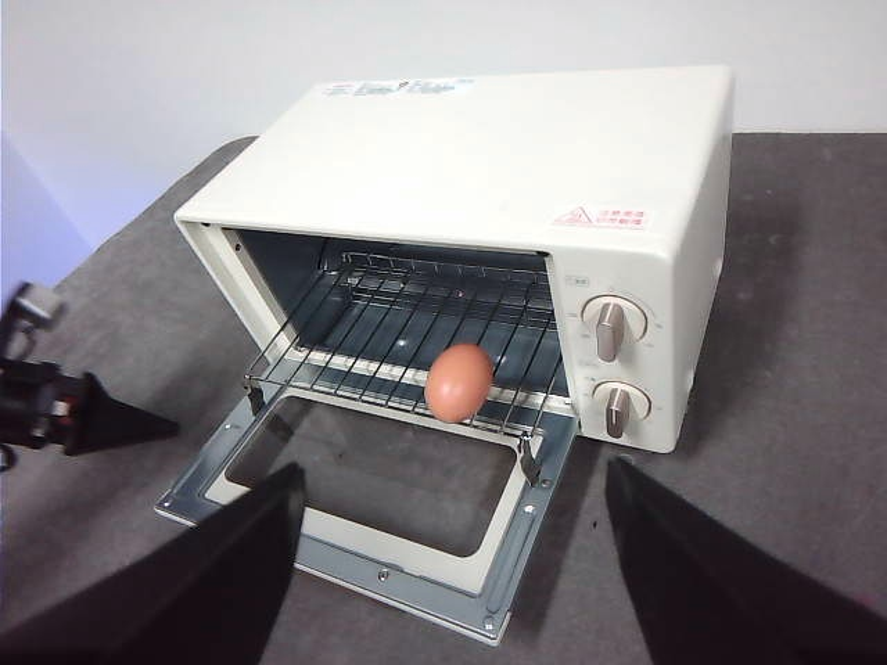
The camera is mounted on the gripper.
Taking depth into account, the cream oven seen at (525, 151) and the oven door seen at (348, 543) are 11.8 inches apart.
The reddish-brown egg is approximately 1.7 inches in width.
